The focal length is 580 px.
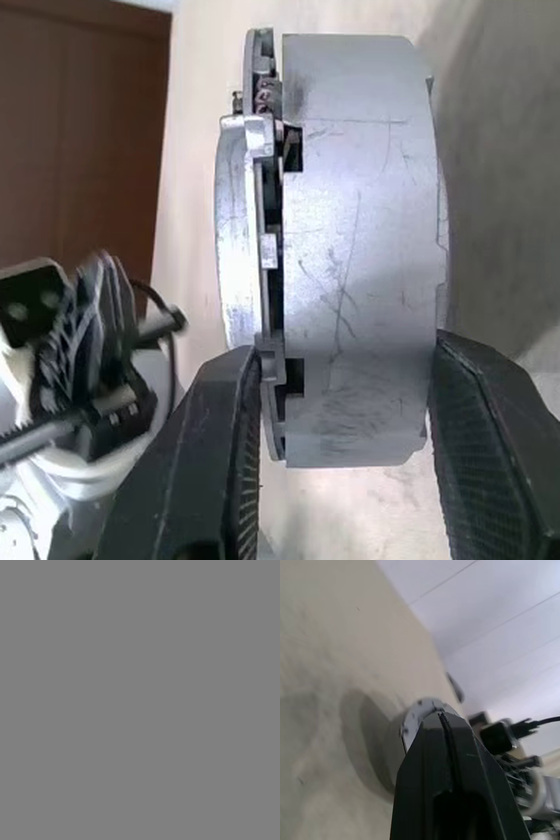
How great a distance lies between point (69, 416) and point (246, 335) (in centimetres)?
18.8

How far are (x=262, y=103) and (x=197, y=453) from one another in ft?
0.207

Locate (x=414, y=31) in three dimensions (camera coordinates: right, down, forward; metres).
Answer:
(0.044, -0.082, 0.191)

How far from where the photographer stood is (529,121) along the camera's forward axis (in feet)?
0.456

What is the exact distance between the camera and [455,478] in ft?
0.261

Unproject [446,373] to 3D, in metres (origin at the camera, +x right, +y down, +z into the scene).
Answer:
(0.025, 0.014, 0.085)

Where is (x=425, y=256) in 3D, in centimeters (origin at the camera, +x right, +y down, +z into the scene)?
(2.3, -0.4, 9.0)

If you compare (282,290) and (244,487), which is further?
(282,290)

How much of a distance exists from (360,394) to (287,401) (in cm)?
1.3

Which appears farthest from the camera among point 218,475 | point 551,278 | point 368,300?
point 551,278

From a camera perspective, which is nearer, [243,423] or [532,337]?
[243,423]

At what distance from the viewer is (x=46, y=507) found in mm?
298

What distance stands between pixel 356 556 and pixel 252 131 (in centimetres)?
18.2

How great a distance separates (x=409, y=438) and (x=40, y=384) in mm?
215

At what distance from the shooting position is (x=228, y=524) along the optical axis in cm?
6.1

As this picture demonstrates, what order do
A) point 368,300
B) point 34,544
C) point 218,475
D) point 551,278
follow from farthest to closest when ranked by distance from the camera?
1. point 34,544
2. point 551,278
3. point 368,300
4. point 218,475

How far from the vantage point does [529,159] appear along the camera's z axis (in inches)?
5.47

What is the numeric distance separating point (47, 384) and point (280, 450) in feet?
0.627

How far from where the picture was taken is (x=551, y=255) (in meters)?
0.132

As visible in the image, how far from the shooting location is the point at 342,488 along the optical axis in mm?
228

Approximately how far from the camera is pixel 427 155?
0.094 metres

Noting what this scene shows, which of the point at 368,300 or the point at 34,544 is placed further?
the point at 34,544

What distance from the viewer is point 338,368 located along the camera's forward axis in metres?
0.093
